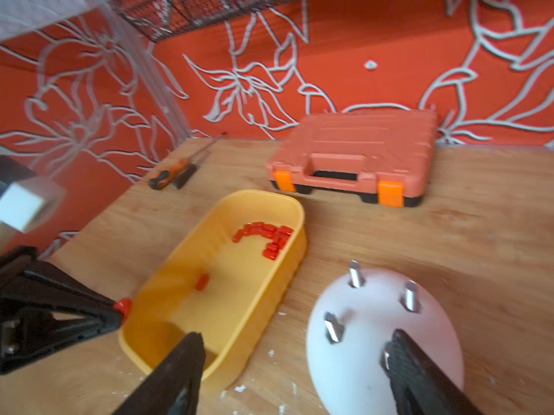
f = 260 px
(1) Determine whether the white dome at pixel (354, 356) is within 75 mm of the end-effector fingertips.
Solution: no
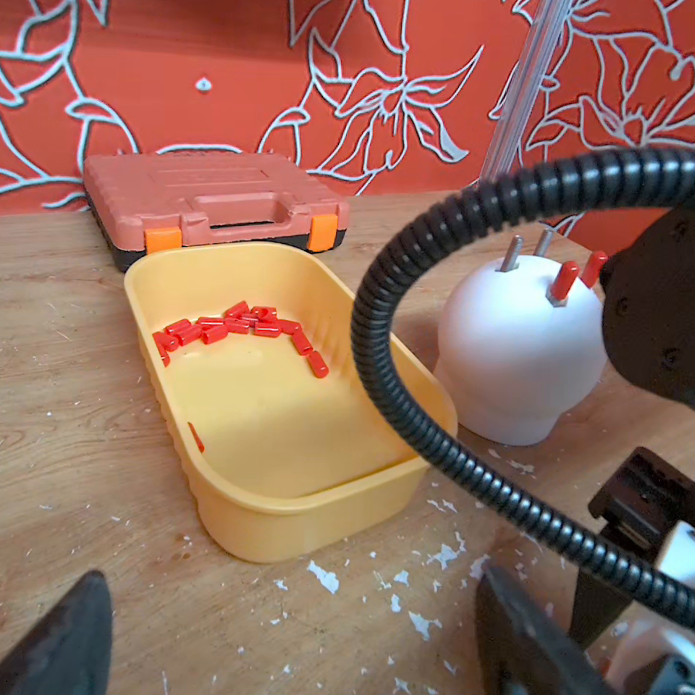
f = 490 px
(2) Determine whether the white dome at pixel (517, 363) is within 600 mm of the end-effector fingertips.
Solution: yes
